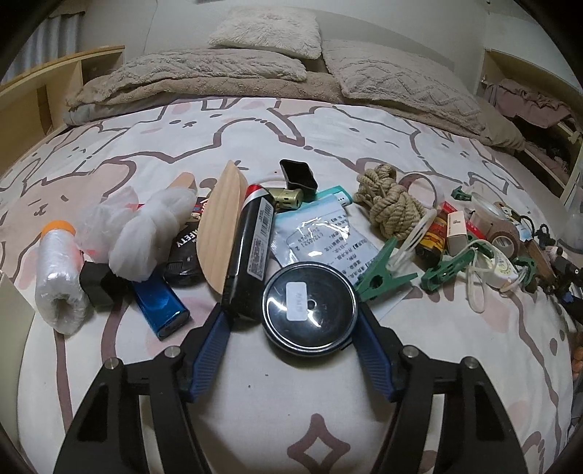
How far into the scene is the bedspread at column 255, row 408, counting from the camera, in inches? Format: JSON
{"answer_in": 3.2}
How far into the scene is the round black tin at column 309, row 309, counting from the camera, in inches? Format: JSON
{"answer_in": 3.9}
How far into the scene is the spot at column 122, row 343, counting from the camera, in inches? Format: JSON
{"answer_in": 3.6}
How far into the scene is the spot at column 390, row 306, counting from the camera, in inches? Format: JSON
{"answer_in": 4.8}
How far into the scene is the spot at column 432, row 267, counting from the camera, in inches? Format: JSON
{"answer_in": 5.3}
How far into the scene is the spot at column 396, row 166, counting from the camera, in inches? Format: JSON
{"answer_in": 10.4}
